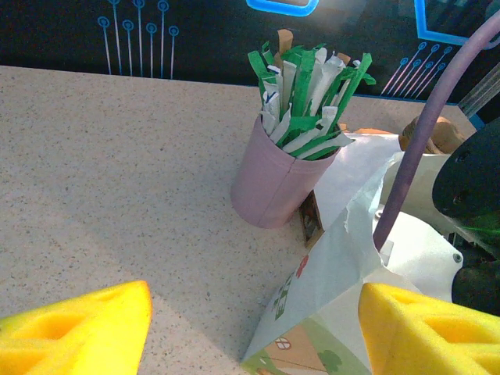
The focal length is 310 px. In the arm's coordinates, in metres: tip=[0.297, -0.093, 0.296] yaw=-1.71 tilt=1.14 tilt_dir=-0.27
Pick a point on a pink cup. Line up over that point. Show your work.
Pink cup: pixel (273, 183)
Spot straight below the gripper: below the picture
Gap right in the picture ≈ 0.071 m
Gap up in the picture ≈ 0.191 m
Picture right, in the arm's axes = (cos(yaw), sin(yaw)) = (cos(-1.71), sin(-1.71)) = (-0.139, -0.990)
Picture up, in the arm's axes = (-sin(yaw), cos(yaw)) = (0.990, -0.139)
Move = gap right · picture right + gap up · picture up = 0.071 · (-0.139, -0.990) + 0.191 · (0.990, -0.139) = (0.179, -0.097) m
Goal = tip + move = (0.297, -0.093) + (0.179, -0.097) = (0.476, -0.190) m
Length of the move = √(0.179² + (-0.097)²) = 0.204 m
Lined up to begin with (within 0.02 m)? 0.204 ≥ 0.02, so no
